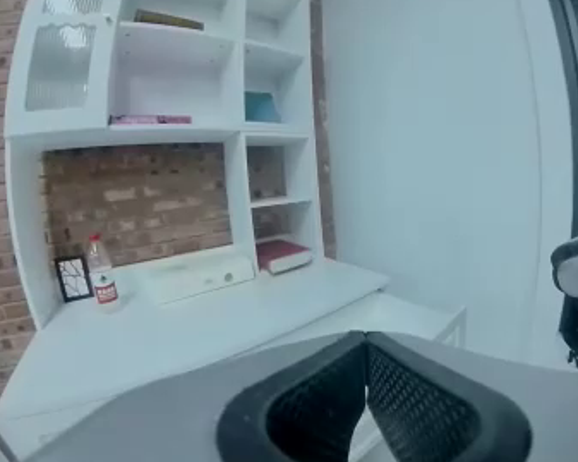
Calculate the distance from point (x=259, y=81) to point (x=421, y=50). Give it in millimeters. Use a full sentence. The vector from point (x=259, y=81) to point (x=421, y=50) has a length of 730 mm.
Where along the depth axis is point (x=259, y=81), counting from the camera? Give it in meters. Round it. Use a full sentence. Looking through the camera, point (x=259, y=81) is about 1.12 m away.
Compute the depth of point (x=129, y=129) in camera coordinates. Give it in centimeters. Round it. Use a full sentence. The distance from the camera to point (x=129, y=129) is 71 cm.
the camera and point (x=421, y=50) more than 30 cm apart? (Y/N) Y.
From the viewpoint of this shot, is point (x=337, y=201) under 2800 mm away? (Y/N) Y.
